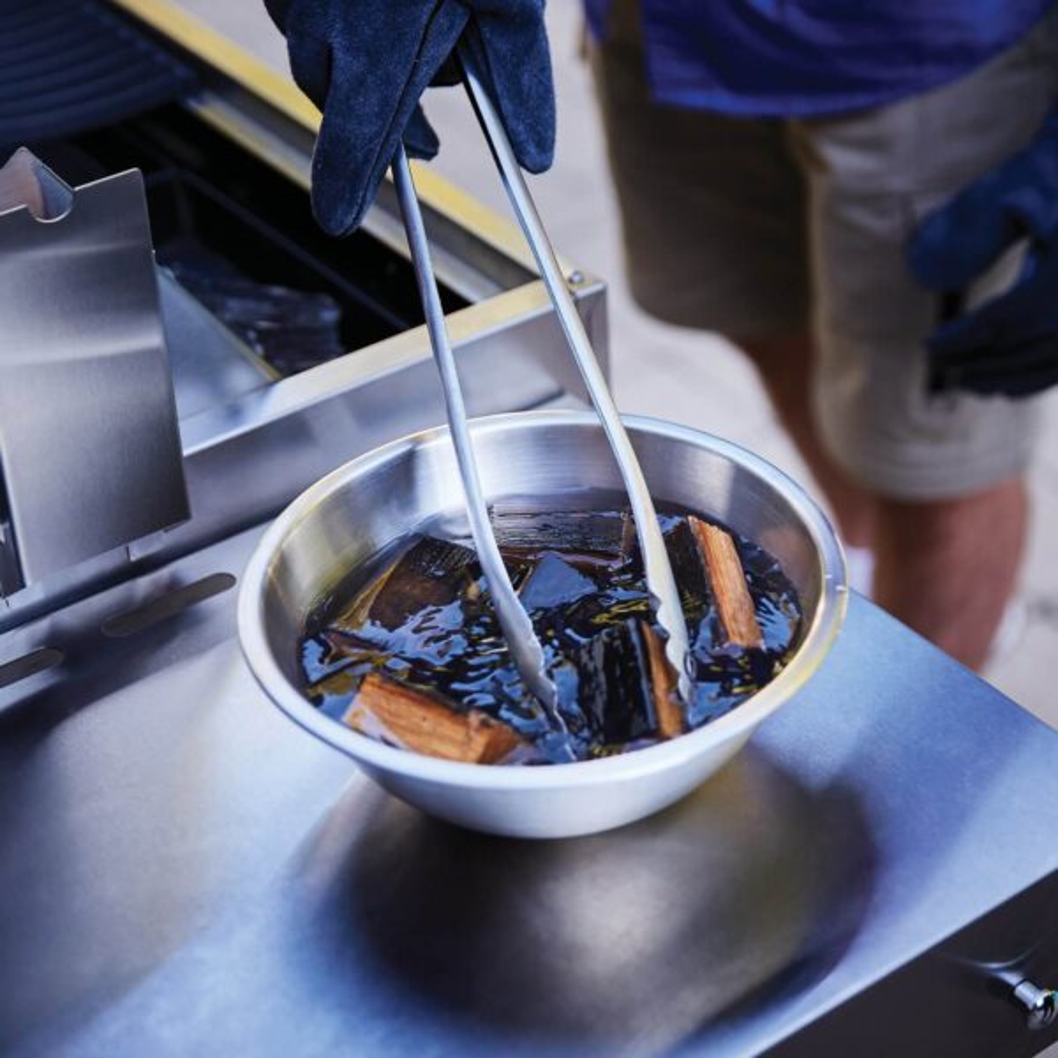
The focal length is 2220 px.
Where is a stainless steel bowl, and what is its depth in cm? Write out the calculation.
Pixel: (566, 480)
Edges: (238, 612), (841, 586)
Span in pixels = sqrt((841 - 238)^2 + (612 - 586)^2) = 604 px
Real span ≈ 28.5 cm
Distance from the camera = focal length * real span / span in pixels = 2220 * 28.5 / 604 = 104.8 cm
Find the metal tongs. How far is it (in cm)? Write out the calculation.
Pixel: (595, 387)
Edges: (462, 43), (563, 725)
Span in pixels = sqrt((563 - 462)^2 + (725 - 43)^2) = 689 px
Real span ≈ 31.8 cm
Distance from the camera = focal length * real span / span in pixels = 2220 * 31.8 / 689 = 102.5 cm
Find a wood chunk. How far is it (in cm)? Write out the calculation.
Pixel: (427, 723)
Edges: (353, 700), (515, 748)
Span in pixels = sqrt((515 - 353)^2 + (748 - 700)^2) = 169 px
Real span ≈ 7.4 cm
Distance from the camera = focal length * real span / span in pixels = 2220 * 7.4 / 169 = 97.2 cm
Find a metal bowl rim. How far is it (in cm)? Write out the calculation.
Pixel: (577, 769)
Edges: (244, 642), (841, 610)
Span in pixels = sqrt((841 - 244)^2 + (642 - 610)^2) = 598 px
Real span ≈ 25.3 cm
Distance from the camera = focal length * real span / span in pixels = 2220 * 25.3 / 598 = 93.9 cm
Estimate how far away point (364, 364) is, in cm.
124.2
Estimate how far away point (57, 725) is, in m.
1.109
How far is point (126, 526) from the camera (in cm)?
115.1
